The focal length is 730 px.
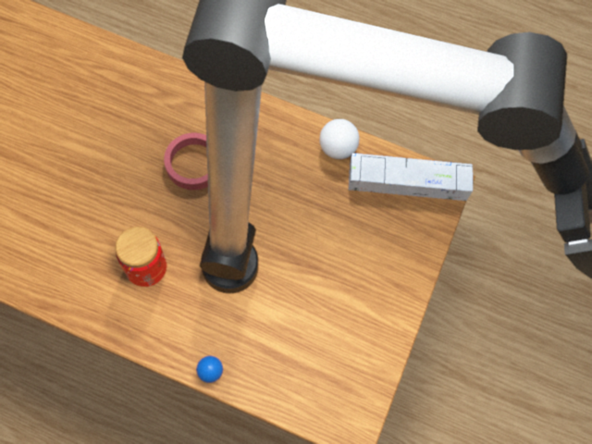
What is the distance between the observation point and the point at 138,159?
1.228 m

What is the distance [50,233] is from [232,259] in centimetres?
33.3

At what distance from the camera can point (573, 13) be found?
2372mm

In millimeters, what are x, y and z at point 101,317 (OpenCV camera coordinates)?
(-300, 148, 1123)

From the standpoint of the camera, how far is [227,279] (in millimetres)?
1118

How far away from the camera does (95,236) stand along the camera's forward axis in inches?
46.16

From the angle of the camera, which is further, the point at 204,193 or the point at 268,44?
the point at 204,193

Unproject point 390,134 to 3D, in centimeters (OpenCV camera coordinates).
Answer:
(28.3, -26.1, 217.1)

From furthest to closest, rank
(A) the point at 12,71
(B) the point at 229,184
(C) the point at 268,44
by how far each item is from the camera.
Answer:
(A) the point at 12,71 → (B) the point at 229,184 → (C) the point at 268,44

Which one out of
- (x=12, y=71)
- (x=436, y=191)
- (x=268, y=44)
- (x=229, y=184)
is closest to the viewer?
(x=268, y=44)

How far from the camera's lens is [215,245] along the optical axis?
3.332 feet

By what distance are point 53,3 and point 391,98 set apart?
1.106 metres

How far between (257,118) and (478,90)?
8.52 inches

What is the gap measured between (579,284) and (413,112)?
68.8 centimetres

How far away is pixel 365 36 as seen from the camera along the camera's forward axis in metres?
0.580

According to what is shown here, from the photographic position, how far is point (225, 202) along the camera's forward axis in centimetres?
85.5

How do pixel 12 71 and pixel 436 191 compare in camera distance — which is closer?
pixel 436 191

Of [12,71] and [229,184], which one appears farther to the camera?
[12,71]

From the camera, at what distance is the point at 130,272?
1076mm

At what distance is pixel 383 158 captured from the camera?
1.205 meters

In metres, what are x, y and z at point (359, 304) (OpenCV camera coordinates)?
(0.100, 0.131, 1.149)

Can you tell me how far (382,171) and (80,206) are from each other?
49.7 cm
